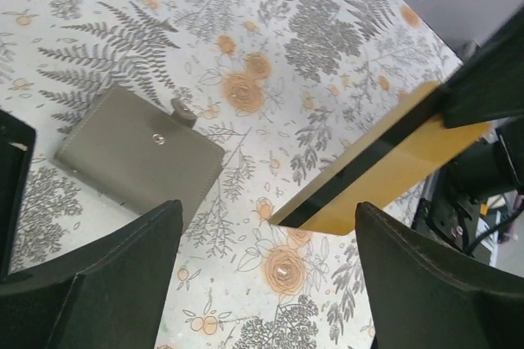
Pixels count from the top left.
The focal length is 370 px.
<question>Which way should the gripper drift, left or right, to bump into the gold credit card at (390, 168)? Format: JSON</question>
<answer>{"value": "right"}</answer>
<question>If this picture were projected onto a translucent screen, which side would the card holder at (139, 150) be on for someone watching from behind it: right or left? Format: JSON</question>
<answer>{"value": "right"}</answer>
